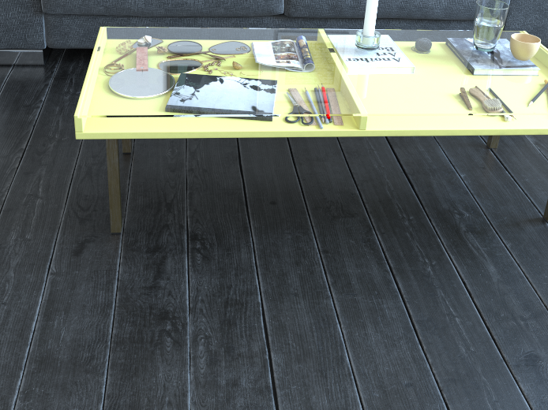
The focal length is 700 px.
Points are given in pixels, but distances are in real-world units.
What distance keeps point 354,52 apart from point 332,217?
1007 centimetres

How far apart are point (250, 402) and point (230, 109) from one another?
10040mm

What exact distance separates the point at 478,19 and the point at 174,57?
9992mm

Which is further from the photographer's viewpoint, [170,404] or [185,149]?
[185,149]

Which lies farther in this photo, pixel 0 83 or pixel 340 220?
pixel 0 83

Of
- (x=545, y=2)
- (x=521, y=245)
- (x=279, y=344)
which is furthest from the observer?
(x=545, y=2)

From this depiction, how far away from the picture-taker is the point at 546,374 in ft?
5.26

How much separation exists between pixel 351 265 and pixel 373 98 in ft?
32.1

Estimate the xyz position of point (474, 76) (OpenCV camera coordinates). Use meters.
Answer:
(3.28, -2.10, 11.21)

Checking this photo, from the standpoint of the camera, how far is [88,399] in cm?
147

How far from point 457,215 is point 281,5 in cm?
116

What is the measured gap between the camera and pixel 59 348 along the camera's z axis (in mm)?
1574

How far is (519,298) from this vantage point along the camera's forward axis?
5.90ft

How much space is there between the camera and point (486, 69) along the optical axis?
11167mm

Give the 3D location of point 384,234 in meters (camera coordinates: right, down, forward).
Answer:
(0.31, 0.08, 1.98)

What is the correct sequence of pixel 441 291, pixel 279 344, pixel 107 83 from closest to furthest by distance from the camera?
pixel 279 344
pixel 441 291
pixel 107 83

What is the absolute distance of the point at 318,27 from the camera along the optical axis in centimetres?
281

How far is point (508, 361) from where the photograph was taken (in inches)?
64.0

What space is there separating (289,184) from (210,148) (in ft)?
1.07

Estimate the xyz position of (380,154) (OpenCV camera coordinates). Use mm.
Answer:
(360, -171, 2347)

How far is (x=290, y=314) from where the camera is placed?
170 cm

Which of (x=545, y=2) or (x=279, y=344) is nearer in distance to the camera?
(x=279, y=344)

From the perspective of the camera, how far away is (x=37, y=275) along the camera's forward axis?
176cm
